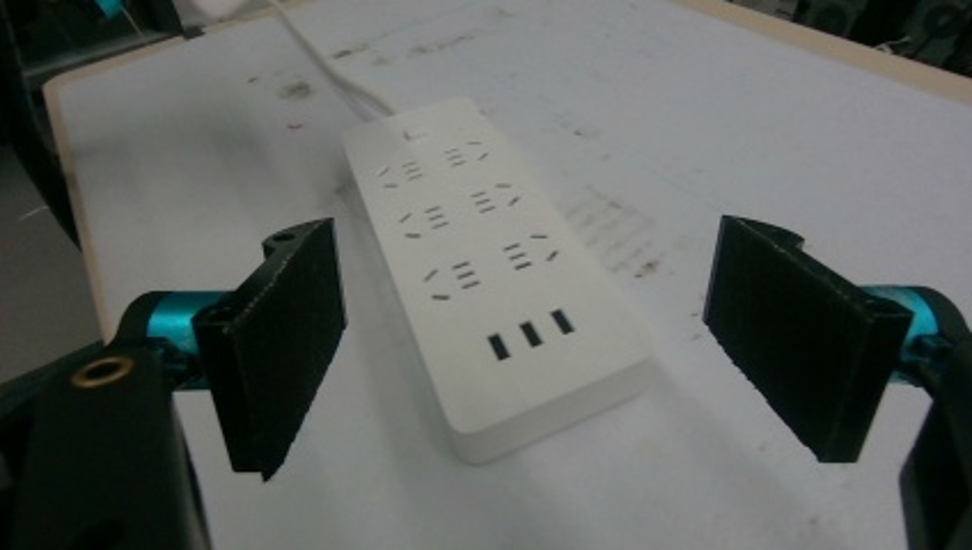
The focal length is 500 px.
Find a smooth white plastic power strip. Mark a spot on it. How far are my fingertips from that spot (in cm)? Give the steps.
Where the fingertips would meet: at (524, 303), depth ≈ 11.2 cm
Smooth white plastic power strip: at (530, 335), depth ≈ 19.8 cm
Ahead = object depth - fingertip depth = 19.8 - 11.2 = 8.6 cm
Right of the fingertips ≈ 0.9 cm
Down from the fingertips ≈ 1.8 cm
Total distance = sqrt(ahead^2 + right^2 + down^2) = sqrt(8.6^2 + 0.9^2 + 1.8^2) = 8.8 cm
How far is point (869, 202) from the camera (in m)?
0.274
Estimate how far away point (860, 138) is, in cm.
31.1
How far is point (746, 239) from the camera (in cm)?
9.8
